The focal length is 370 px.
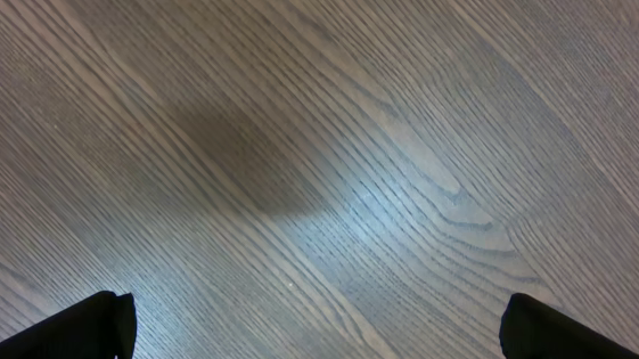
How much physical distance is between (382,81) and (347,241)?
0.397 ft

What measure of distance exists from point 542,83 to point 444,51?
0.080 m

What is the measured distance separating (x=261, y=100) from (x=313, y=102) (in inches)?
1.49

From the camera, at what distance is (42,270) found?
262mm

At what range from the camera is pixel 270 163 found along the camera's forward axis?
10.65 inches

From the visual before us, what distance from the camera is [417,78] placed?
275 mm

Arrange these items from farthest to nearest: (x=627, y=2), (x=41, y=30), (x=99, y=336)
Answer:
1. (x=627, y=2)
2. (x=41, y=30)
3. (x=99, y=336)

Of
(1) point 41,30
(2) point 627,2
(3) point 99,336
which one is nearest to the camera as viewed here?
(3) point 99,336

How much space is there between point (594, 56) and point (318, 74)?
0.210 meters

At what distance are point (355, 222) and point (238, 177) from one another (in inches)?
3.70

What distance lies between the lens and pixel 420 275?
290 mm

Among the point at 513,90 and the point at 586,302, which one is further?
the point at 586,302

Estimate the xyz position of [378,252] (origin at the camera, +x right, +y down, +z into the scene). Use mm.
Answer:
(45, 56, 285)

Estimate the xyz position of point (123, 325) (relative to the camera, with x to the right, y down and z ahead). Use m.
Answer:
(-0.053, 0.039, 0.096)

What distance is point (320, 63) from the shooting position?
267 millimetres

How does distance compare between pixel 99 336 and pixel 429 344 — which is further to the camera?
pixel 429 344

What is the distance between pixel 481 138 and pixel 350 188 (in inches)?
4.19

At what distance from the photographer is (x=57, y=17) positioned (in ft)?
0.809

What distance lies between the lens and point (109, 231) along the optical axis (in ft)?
0.865

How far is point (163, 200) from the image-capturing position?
26.5 cm

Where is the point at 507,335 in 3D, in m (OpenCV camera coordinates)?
(0.046, 0.038, 0.091)

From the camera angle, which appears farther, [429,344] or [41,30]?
[429,344]

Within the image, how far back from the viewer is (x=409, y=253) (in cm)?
28.7
